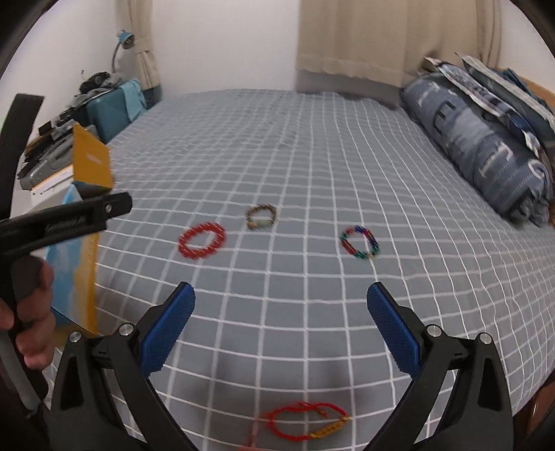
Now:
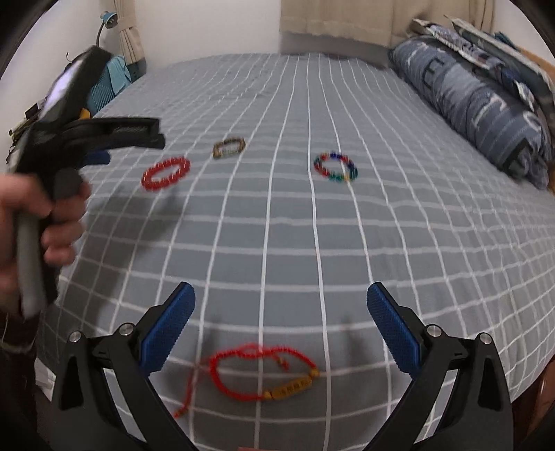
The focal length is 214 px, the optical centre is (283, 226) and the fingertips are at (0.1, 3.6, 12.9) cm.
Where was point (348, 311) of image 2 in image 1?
[370, 372]
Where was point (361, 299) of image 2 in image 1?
[381, 363]
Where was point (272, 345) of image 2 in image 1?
[314, 402]
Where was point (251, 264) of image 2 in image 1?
[295, 340]
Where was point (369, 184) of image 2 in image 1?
[388, 258]
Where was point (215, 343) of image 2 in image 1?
[271, 402]
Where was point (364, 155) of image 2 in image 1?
[383, 226]
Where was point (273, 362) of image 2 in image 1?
[316, 413]
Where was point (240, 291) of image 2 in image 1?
[288, 362]
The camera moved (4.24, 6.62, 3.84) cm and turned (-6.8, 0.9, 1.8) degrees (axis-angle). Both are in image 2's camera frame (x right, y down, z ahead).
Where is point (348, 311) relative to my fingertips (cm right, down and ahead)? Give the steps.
Match in image 1: (370, 372)
Lens distortion: too large to triangulate
Depth by eye ≈ 16.2 cm
Right of the camera ≈ 5.4 cm
Down from the camera ≈ 7.1 cm
From the fingertips = (right, down, depth) - fingertips = (5.4, 7.1, 16.2) - (0.1, 3.6, 12.9) = (5.3, 3.5, 3.3) cm
Between the fingers? no
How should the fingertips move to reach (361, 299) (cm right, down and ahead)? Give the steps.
Match in image 1: (381, 363)
Lens distortion: too large to triangulate
Depth by eye ≈ 16.8 cm
Right of the camera ≈ 6.8 cm
Down from the camera ≈ 6.3 cm
From the fingertips = (right, down, depth) - fingertips = (6.8, 6.3, 16.8) - (0.1, 3.6, 12.9) = (6.7, 2.7, 3.9) cm
Between the fingers? no
